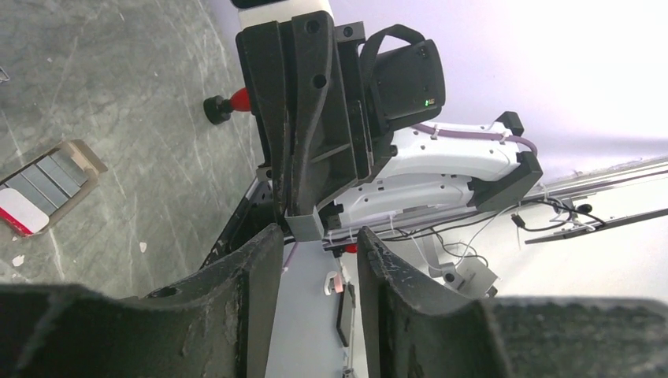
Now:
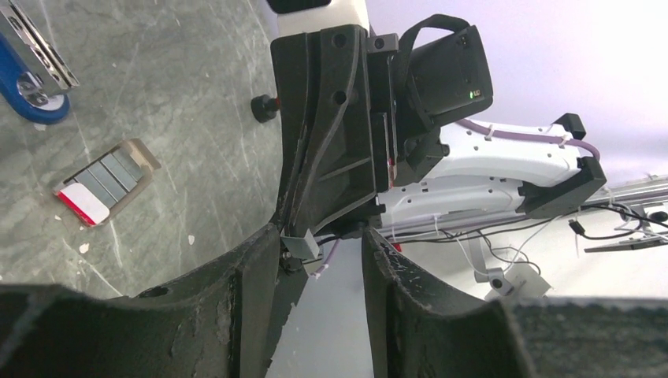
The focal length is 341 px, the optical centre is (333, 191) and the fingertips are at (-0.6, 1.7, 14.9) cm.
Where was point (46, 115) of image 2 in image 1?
out of view
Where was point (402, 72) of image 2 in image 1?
[367, 75]
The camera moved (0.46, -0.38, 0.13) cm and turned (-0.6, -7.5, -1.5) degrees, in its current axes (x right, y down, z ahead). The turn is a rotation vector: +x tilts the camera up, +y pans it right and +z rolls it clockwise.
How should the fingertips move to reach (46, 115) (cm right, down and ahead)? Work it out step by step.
Match in image 1: out of view, so can't triangulate
Depth by eye ≈ 24.5 cm
Right of the camera ≈ -20.9 cm
Down from the camera ≈ -5.5 cm
Offset = (right, down, depth) - fingertips = (-20.9, -5.5, 24.5) - (-0.6, 1.7, 14.9) = (-20.3, -7.2, 9.6) cm
Between the fingers? no
